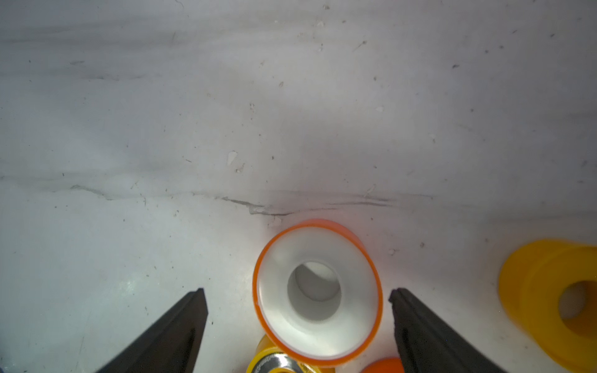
(1) What's the camera's distance to the upright orange-white spool at (355, 291) (inches)?
Solution: 4.5
(2) What's the camera's distance to the spot at pixel (150, 157) (inches)?
Solution: 6.8
(3) What's the camera's distance to the spot at pixel (237, 283) (inches)?
Solution: 6.0
(4) What's the camera's distance to the spot at pixel (382, 221) (inches)?
Solution: 5.2
(5) What's the camera's distance to the spot at pixel (128, 288) (inches)?
Solution: 6.8
(6) What's the camera's distance to the spot at pixel (181, 334) (inches)?
Solution: 3.2
(7) Is the spot at pixel (182, 184) at less than 4 in from the camera? True or false?
Solution: false
